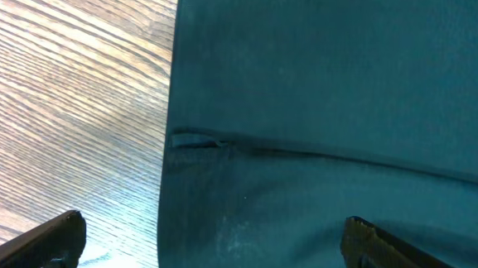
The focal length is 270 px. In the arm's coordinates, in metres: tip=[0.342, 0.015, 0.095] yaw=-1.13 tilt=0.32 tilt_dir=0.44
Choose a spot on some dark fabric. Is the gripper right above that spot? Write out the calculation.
Dark fabric: pixel (324, 122)
Going straight down, the gripper lands at: (214, 158)
Gap right in the image: about 0.079 m
Gap up in the image: about 0.027 m
Image right, in the arm's axes = (cos(yaw), sin(yaw)) = (cos(-1.13), sin(-1.13)) = (0.427, -0.904)
Image up, in the arm's axes = (-sin(yaw), cos(yaw)) = (0.904, 0.427)
Move = gap right * image right + gap up * image up = 0.079 * (0.427, -0.904) + 0.027 * (0.904, 0.427) = (0.058, -0.060) m
Goal = tip + move = (0.342, 0.015) + (0.058, -0.060) = (0.400, -0.045) m
Length of the move = sqrt(0.058^2 + (-0.060)^2) = 0.083 m
Lined up (within 0.02 m)? 0.083 >= 0.02, so no
